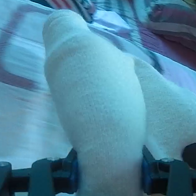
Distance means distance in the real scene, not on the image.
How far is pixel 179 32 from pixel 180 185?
1488 millimetres

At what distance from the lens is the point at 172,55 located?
1320 millimetres

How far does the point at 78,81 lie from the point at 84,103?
1.7cm

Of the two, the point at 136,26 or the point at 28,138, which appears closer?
the point at 28,138

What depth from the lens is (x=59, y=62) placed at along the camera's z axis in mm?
157

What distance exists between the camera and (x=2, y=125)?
0.269 m

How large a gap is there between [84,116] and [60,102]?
0.071ft

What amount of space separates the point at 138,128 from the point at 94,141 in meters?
0.027

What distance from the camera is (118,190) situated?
0.113 meters

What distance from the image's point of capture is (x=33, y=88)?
33.4 cm

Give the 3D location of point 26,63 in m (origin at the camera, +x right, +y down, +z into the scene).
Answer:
(-0.114, -0.055, 0.362)

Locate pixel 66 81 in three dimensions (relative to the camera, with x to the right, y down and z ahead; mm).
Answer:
(-20, -10, 147)

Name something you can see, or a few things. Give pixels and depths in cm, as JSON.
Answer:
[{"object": "cream knitted sock", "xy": [92, 88], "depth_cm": 13.9}, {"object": "striped pillow", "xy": [174, 15], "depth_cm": 138.5}]

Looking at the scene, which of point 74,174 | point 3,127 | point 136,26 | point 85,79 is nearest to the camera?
point 74,174

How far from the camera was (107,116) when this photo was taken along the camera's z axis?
0.129 m

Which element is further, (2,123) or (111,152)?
(2,123)

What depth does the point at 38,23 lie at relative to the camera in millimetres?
453

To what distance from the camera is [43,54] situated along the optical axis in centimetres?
39.6
